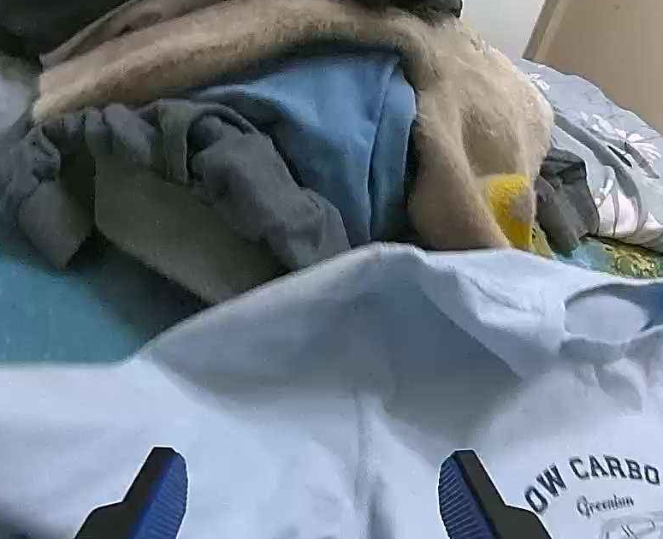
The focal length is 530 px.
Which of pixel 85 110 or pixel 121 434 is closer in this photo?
pixel 121 434

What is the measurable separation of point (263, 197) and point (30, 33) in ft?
0.79

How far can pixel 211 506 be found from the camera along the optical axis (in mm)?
165

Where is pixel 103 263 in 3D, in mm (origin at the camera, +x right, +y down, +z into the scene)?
(-128, -5, 275)

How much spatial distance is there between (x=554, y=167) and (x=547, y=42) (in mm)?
3344

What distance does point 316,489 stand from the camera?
18.8 centimetres

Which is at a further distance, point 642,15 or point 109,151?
point 642,15

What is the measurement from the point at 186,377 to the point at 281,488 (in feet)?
0.18

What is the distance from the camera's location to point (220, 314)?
19.6 centimetres

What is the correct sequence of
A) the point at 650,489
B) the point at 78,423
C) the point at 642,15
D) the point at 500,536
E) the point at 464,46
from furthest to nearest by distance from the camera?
1. the point at 642,15
2. the point at 464,46
3. the point at 650,489
4. the point at 78,423
5. the point at 500,536

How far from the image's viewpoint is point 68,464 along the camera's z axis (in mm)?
130

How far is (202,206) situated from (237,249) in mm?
27

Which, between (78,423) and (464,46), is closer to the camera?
(78,423)

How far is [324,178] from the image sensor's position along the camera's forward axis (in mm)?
268

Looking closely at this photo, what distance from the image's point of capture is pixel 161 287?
0.27 metres

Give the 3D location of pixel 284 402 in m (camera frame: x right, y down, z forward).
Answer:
(-0.019, 0.054, 0.208)

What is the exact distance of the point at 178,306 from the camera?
26.7 cm

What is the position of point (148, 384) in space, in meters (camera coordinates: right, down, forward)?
(-0.068, 0.042, 0.184)

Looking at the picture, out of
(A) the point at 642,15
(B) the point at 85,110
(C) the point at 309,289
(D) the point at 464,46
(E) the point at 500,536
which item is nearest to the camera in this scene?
(E) the point at 500,536

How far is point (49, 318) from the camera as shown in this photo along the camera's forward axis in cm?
23.2

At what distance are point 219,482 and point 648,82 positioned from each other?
119.32 inches

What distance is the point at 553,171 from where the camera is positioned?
17.89 inches

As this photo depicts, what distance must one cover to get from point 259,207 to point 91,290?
0.11 metres
